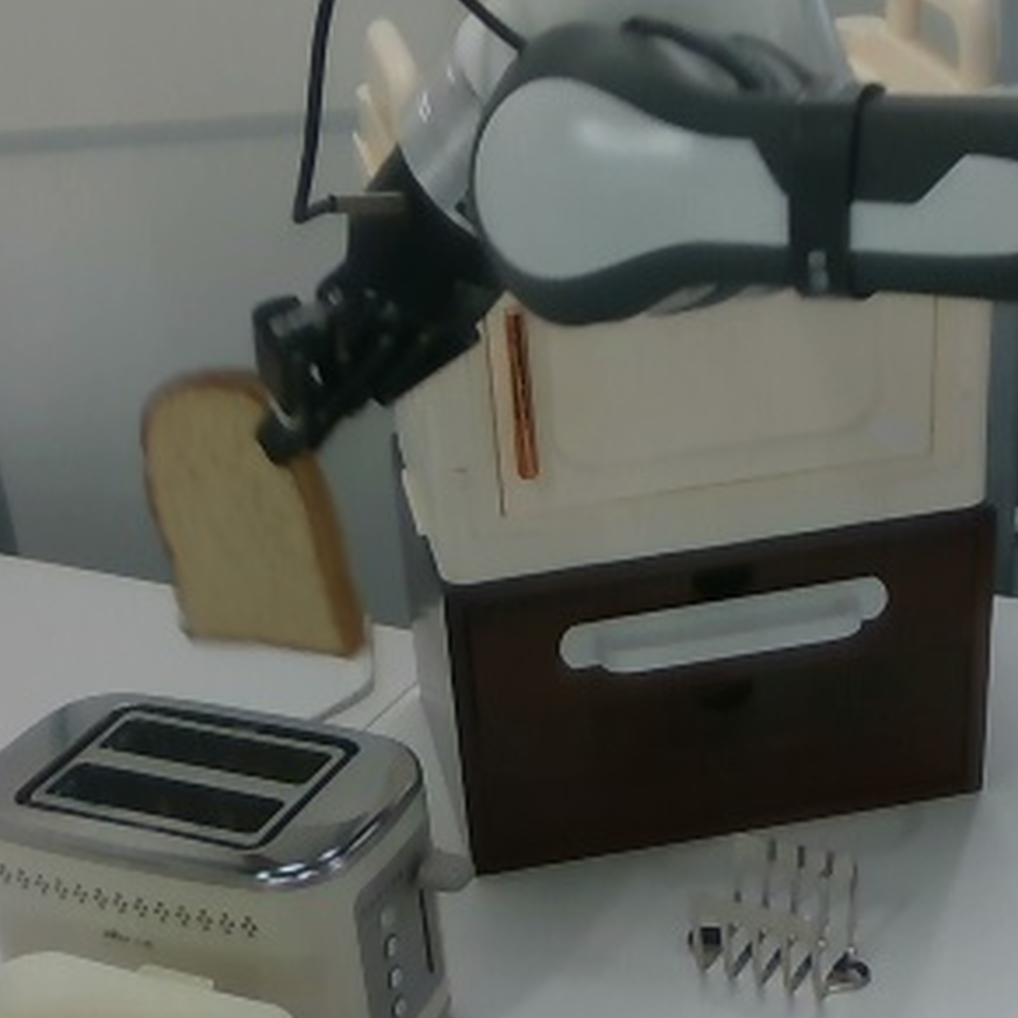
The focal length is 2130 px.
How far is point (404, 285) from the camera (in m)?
0.914
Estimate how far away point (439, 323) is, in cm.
92.9
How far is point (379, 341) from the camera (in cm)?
94.9
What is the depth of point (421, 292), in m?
0.915
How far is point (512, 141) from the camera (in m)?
0.736
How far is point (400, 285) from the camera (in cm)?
91.5
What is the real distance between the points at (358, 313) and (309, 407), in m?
0.069
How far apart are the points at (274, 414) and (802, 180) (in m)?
0.378
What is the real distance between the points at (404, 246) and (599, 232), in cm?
19.5
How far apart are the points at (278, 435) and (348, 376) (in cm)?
5.8
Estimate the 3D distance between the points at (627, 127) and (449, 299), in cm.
21.2
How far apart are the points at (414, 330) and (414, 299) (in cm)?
5.2
